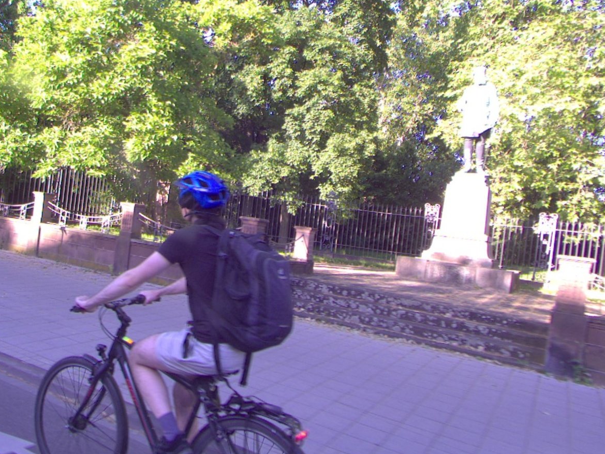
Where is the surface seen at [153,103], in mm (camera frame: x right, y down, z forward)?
(-2892, -2311, 9705)

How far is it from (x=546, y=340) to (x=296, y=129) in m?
17.6

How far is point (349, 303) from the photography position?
8.83 meters

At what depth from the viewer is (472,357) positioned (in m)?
7.25

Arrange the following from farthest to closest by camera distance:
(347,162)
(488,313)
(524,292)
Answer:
(347,162) > (524,292) > (488,313)

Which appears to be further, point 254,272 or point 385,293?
point 385,293

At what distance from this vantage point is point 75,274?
971 cm

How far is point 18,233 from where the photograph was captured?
11.9 meters

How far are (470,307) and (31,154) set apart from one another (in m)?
9.70

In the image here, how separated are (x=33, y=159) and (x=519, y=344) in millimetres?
10350

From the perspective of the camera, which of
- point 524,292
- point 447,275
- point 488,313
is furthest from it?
point 524,292

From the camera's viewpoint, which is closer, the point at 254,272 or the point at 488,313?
the point at 254,272

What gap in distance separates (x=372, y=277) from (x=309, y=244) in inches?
91.0

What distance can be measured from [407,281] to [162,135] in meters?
6.63

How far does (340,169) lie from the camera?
23011 mm

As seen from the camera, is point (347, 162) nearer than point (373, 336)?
No

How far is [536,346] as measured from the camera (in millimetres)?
7625

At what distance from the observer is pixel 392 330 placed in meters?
8.14

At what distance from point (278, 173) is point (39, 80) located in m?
14.5

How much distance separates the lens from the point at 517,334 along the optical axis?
25.5ft

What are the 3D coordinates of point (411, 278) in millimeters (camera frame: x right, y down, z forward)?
(2728, 1268, 13363)

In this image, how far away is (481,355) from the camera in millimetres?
7288

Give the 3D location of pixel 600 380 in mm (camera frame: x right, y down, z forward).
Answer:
(3615, 1818, 6692)
